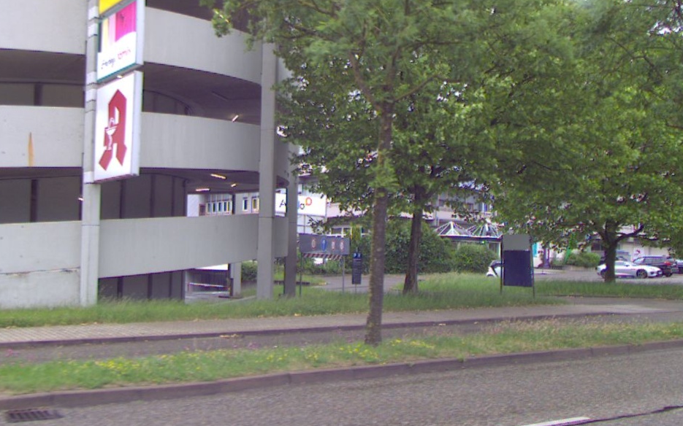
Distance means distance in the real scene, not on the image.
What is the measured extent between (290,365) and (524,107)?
46.9ft

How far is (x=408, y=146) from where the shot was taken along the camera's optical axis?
19411 mm

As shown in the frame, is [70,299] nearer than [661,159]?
Yes

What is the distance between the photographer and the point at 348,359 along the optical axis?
31.9ft

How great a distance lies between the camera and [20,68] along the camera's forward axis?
2049cm

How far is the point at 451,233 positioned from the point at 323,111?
46.4 m

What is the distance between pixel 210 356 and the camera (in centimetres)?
931

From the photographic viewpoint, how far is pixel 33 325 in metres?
13.9

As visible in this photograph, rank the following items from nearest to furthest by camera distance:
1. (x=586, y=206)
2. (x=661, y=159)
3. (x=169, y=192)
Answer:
(x=169, y=192)
(x=661, y=159)
(x=586, y=206)

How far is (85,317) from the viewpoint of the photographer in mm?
15590

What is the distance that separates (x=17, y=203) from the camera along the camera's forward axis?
70.0 feet

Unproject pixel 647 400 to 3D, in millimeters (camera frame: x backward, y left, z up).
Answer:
(-7963, -3207, -1919)

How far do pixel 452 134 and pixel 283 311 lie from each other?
20.4 feet

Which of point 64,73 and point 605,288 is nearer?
point 64,73

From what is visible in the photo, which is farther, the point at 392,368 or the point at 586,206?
the point at 586,206

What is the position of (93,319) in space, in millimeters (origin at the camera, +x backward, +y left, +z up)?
(-15297, 5463, -2256)

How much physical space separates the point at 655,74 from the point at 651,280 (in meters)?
16.2

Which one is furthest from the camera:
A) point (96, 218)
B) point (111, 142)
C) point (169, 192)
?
point (169, 192)

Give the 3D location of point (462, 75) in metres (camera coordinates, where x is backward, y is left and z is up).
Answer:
(-11.96, -1.92, 2.12)

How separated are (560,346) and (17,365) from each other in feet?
28.0

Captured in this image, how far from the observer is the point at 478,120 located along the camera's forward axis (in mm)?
21473

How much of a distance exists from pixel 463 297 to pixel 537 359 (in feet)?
38.3

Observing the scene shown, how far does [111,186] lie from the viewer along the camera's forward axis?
23932 millimetres
